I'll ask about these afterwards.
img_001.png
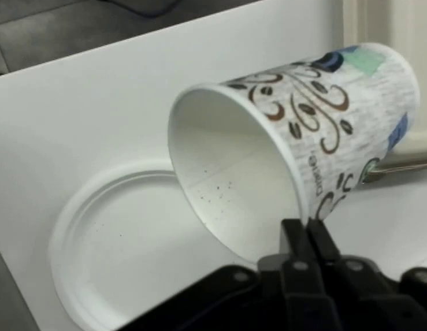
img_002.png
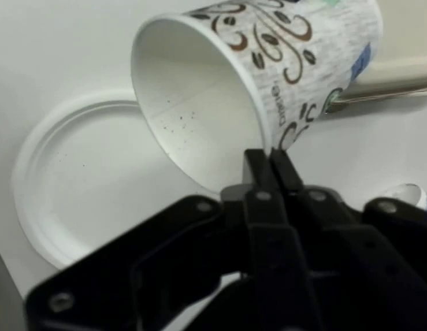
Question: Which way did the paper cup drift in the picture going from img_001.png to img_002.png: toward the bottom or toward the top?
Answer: toward the top

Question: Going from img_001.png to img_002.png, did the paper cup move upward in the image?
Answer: yes

